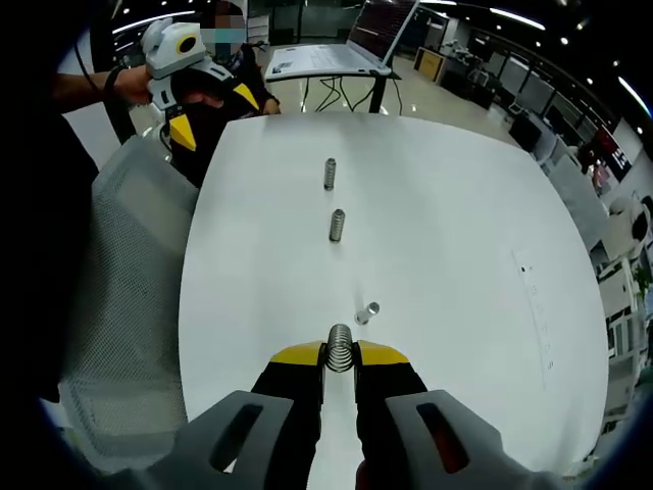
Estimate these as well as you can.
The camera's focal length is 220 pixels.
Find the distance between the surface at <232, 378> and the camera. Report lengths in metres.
0.197m.
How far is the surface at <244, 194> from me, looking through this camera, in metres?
0.324m.
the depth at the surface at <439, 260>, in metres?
0.296m.
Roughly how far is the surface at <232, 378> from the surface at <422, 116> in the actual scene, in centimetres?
290.6cm.
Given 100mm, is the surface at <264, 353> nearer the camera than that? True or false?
False.
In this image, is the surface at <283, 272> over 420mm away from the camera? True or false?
False.
